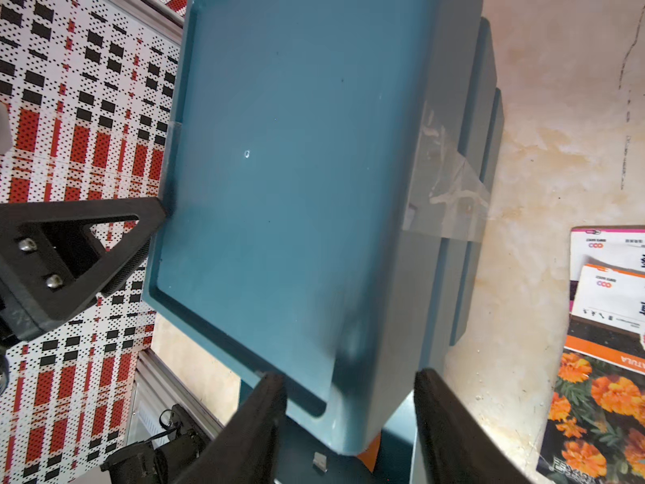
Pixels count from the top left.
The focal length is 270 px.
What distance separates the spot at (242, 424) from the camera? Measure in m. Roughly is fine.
0.07 m
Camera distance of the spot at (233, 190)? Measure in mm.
161 mm
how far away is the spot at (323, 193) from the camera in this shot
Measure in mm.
119 mm
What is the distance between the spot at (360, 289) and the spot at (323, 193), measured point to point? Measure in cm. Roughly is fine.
4 cm
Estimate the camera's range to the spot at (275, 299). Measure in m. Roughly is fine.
0.13 m
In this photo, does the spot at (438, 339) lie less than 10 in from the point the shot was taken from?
yes
